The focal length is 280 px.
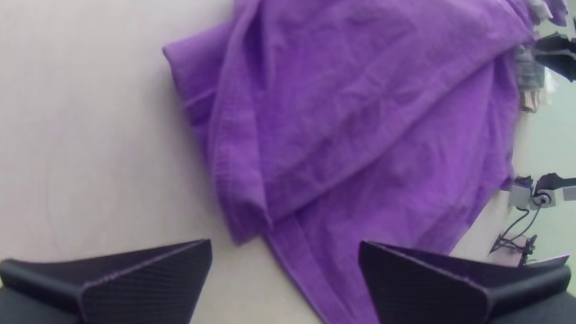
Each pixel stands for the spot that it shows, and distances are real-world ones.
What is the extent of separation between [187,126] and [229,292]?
9.7cm

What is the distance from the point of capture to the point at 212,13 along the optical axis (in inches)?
4.79

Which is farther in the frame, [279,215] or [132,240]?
[279,215]

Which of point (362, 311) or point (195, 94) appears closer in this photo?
point (195, 94)

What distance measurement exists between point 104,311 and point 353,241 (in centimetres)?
17.0

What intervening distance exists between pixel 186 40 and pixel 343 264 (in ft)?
0.552

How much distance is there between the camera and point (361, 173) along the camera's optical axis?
18.4 centimetres

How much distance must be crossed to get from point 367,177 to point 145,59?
15.3cm

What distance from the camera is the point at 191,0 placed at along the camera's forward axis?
0.115m

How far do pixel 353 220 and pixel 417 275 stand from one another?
0.405 feet

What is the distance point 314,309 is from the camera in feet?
0.634

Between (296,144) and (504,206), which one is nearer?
(296,144)

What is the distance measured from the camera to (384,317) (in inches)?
3.27

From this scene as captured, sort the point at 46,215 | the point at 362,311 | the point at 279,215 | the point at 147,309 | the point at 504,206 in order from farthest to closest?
the point at 504,206, the point at 362,311, the point at 279,215, the point at 46,215, the point at 147,309

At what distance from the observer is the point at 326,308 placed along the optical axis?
19.2cm

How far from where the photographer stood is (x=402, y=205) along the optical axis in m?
0.211

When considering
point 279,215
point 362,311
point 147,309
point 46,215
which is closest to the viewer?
point 147,309

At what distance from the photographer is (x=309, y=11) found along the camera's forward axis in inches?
5.43

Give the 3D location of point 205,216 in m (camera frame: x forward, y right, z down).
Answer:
(0.137, -0.042, 0.027)

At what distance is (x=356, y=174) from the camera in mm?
179

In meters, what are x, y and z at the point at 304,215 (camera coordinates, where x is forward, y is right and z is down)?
(0.169, 0.010, 0.033)

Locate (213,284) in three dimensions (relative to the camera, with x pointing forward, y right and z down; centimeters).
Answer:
(14.4, -4.2, 6.8)

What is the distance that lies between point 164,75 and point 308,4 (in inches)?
3.35
